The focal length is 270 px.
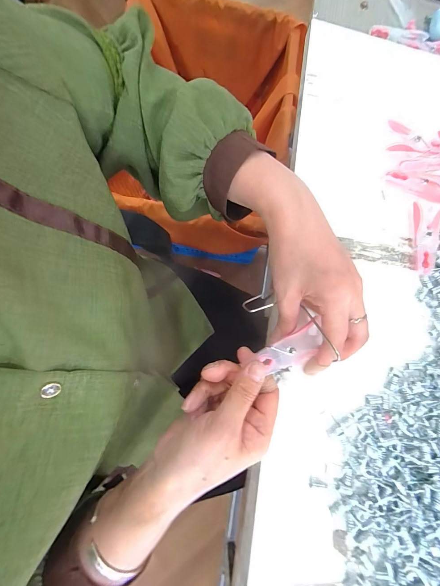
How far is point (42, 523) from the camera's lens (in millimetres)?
175

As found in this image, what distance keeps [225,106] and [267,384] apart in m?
0.231

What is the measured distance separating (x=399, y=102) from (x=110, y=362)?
15.84 inches

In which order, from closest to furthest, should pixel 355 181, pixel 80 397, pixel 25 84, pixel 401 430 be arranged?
pixel 25 84 < pixel 80 397 < pixel 401 430 < pixel 355 181

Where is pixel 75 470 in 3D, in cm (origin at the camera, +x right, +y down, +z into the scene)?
(-9.0, 11.3, 19.4)

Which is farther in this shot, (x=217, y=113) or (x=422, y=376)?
(x=422, y=376)

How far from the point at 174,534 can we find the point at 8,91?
1259 millimetres

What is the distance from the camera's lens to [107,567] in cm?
20.9

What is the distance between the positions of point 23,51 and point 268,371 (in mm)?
261

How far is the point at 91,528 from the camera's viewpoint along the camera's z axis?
219 millimetres

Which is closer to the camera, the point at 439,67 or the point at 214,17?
the point at 439,67

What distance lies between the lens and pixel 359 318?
206 mm

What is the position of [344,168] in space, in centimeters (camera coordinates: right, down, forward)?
(14.3, -14.1, 28.9)

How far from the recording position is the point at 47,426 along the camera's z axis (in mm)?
196

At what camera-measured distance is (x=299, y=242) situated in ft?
0.657

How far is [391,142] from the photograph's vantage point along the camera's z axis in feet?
0.914

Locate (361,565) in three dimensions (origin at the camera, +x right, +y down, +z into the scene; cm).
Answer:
(12.3, 23.1, 23.4)

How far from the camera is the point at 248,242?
68.7cm

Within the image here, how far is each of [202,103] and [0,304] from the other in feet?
0.638

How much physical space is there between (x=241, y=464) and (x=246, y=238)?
0.546 metres

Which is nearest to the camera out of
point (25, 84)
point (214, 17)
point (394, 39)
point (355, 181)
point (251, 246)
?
point (25, 84)

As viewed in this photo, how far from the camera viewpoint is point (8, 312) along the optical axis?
0.171 m

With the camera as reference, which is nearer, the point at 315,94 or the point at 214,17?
the point at 315,94
